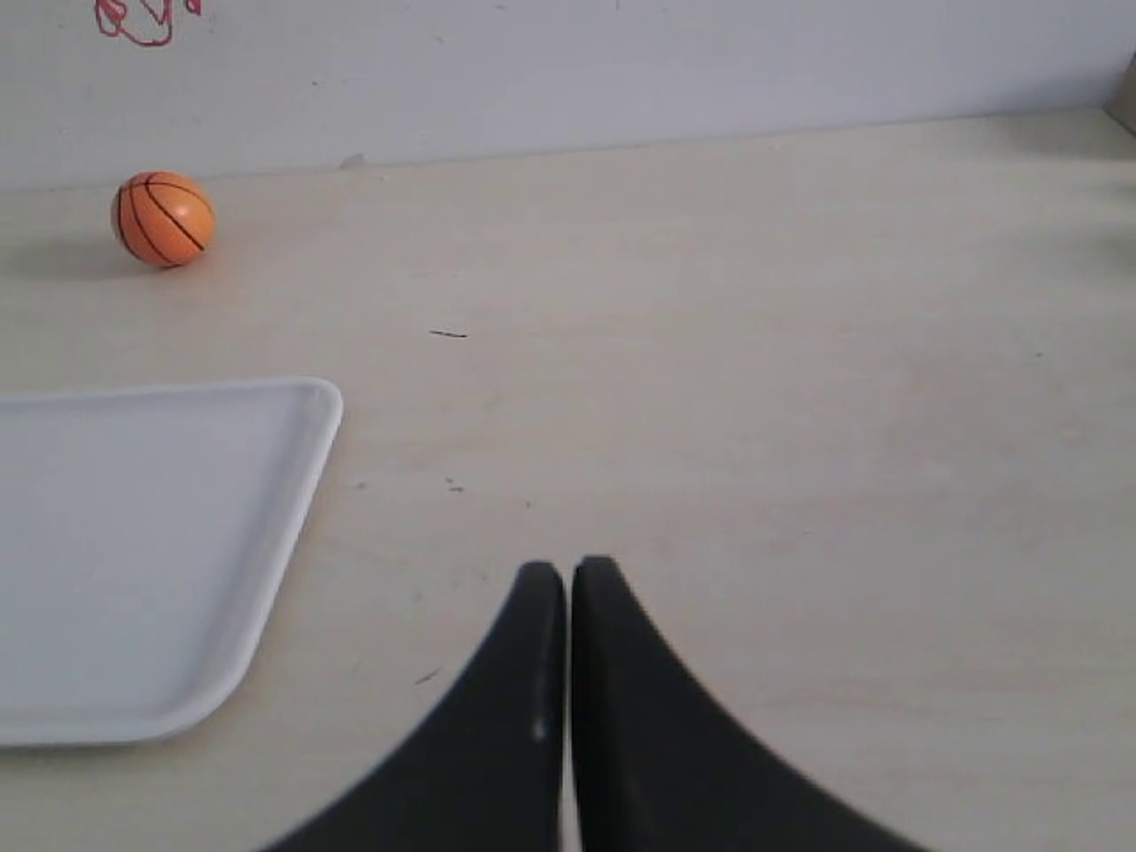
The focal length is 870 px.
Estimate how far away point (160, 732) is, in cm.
29.6
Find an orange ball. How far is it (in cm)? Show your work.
Pixel: (160, 212)
Endpoints: (163, 173), (163, 267)
Apparent size = 267 - 173 = 94 px
Physical size ~ 5.8 cm
Distance from the camera = focal length * physical size / apparent size = 870 * 5.8 / 94 = 53.7 cm
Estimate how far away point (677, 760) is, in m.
0.071
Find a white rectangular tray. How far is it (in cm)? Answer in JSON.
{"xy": [155, 504], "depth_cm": 38.9}
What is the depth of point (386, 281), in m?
0.530
